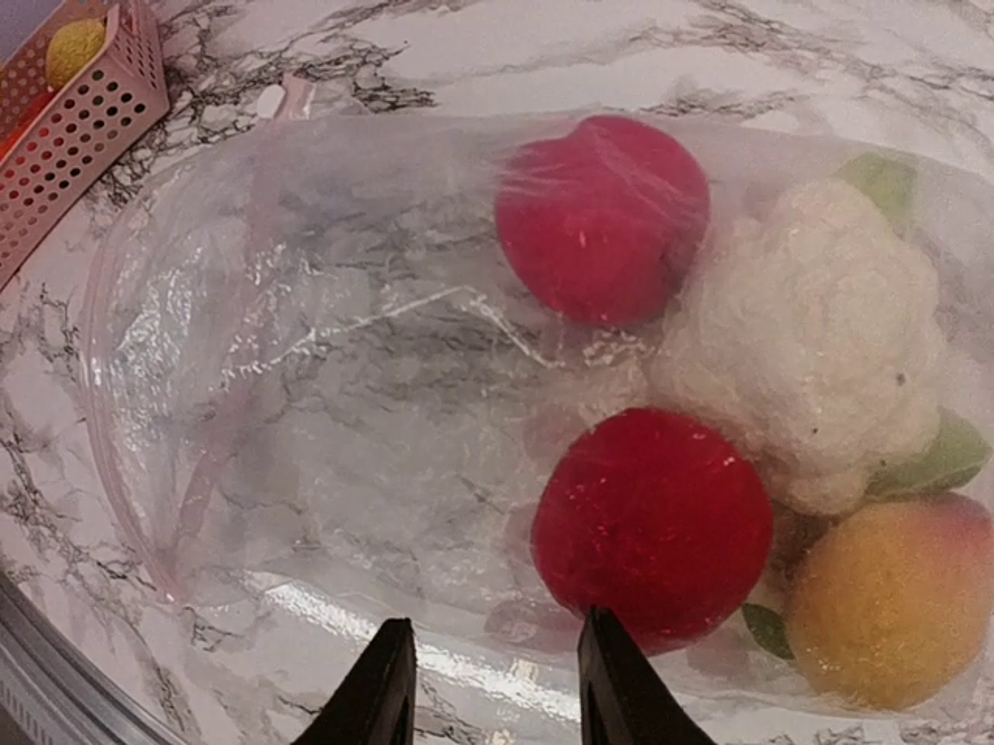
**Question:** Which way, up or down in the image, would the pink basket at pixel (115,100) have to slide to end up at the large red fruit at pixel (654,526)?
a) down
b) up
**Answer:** a

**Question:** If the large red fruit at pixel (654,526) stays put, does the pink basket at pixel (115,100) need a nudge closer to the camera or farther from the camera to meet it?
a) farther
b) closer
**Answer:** b

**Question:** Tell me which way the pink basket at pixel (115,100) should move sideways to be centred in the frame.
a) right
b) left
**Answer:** a

